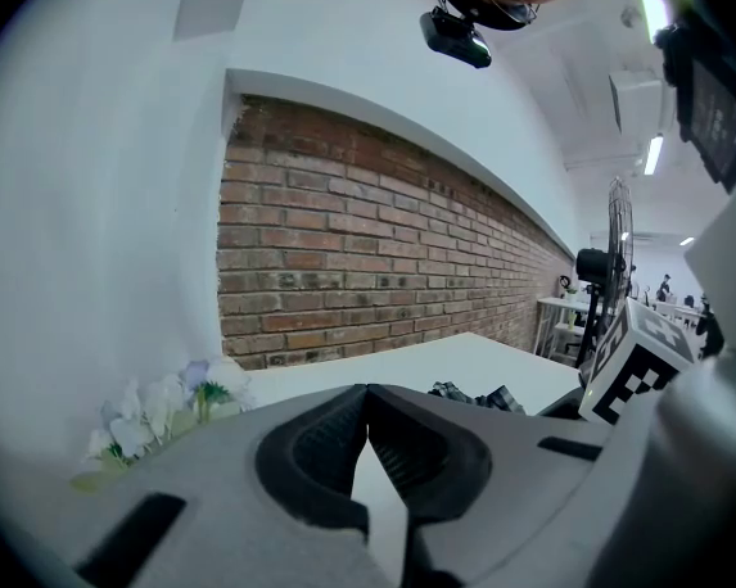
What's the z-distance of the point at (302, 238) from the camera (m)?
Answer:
0.516
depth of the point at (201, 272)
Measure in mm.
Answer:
348
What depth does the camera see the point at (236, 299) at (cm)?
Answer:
45.2
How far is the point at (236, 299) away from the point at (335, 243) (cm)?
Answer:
32.1
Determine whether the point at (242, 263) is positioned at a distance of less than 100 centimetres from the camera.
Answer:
yes
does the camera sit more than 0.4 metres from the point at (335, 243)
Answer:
yes
